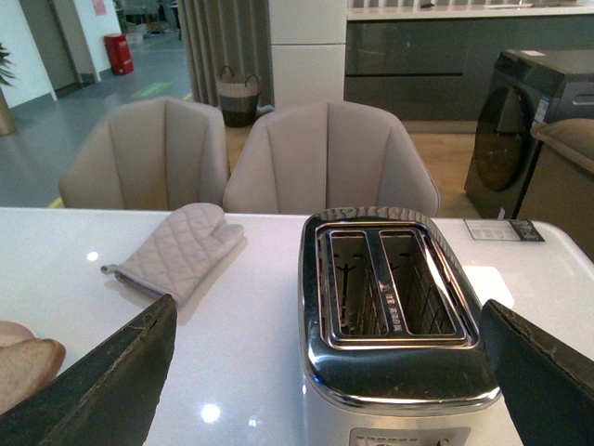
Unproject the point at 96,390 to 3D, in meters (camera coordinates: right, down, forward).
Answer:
(-0.036, 0.029, 0.066)

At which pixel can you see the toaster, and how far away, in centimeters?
(390, 381), 25.3 centimeters

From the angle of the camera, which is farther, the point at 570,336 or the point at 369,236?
the point at 570,336

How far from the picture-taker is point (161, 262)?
61.2cm

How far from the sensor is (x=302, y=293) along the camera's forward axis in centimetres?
32.9

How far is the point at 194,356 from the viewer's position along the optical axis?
498 millimetres

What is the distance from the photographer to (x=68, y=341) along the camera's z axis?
518 mm

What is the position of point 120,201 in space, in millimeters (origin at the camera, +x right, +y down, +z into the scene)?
(-497, -74, 1035)

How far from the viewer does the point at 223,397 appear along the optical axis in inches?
17.61

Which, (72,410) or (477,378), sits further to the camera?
(477,378)

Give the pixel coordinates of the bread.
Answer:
(23,366)

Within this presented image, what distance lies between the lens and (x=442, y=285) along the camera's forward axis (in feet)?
1.110

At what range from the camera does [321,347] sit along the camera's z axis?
0.904ft

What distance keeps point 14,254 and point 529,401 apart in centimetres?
84.2

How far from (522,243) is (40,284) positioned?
871 mm

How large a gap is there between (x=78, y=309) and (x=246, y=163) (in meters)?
0.464

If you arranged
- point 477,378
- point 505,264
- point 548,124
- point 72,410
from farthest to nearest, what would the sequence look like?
point 548,124, point 505,264, point 477,378, point 72,410

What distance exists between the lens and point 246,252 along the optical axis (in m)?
0.691

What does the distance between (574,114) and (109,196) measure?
5.952 feet
